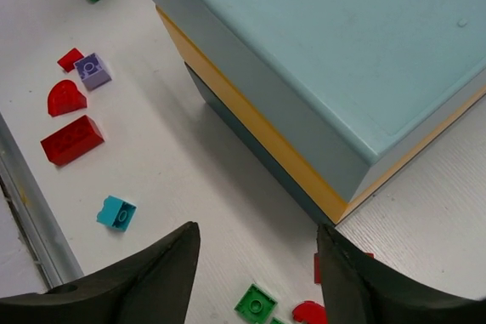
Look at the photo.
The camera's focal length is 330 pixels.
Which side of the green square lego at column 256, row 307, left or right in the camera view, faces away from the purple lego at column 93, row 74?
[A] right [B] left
A
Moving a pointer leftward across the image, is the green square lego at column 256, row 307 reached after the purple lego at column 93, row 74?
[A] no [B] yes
A
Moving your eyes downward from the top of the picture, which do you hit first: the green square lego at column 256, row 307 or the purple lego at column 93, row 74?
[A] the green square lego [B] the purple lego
B
